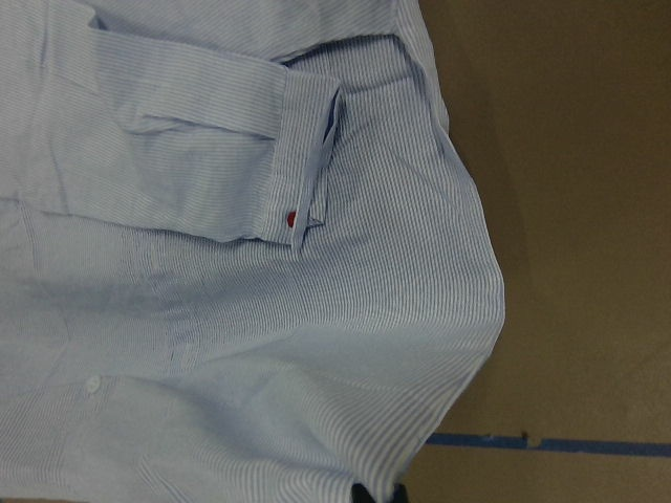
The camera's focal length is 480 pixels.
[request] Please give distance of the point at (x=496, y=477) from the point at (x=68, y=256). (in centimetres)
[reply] around 40.5 cm
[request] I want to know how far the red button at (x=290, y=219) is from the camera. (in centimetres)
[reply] around 34.6 cm
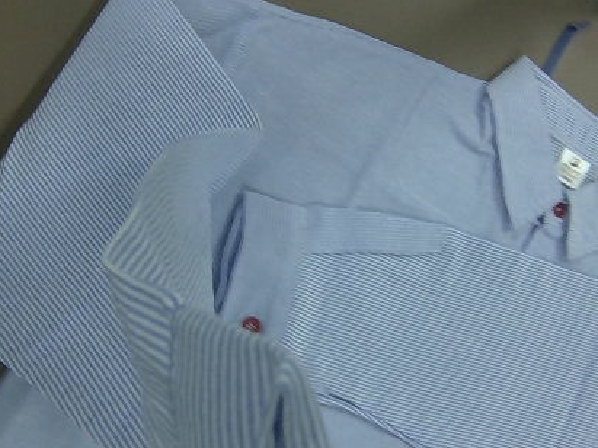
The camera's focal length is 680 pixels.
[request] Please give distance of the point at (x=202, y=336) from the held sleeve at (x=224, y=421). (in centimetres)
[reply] around 2.7 cm
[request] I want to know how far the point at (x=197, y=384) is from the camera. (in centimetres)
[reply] around 19.0 cm
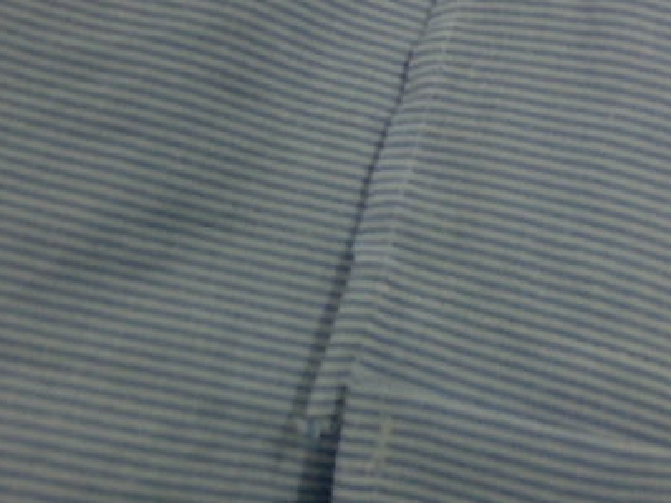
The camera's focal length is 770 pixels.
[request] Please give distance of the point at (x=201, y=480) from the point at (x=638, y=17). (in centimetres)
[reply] around 12.3 cm
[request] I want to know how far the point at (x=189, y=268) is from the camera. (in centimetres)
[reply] around 14.5 cm
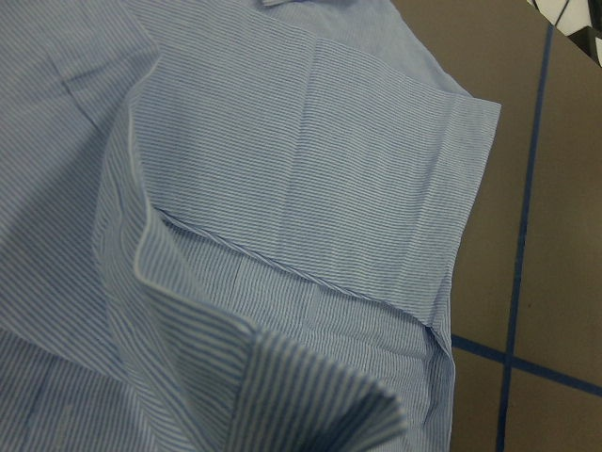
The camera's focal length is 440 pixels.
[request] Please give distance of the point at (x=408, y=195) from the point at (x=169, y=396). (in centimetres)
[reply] around 27.3 cm
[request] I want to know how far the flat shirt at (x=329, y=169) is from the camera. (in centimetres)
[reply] around 34.5 cm
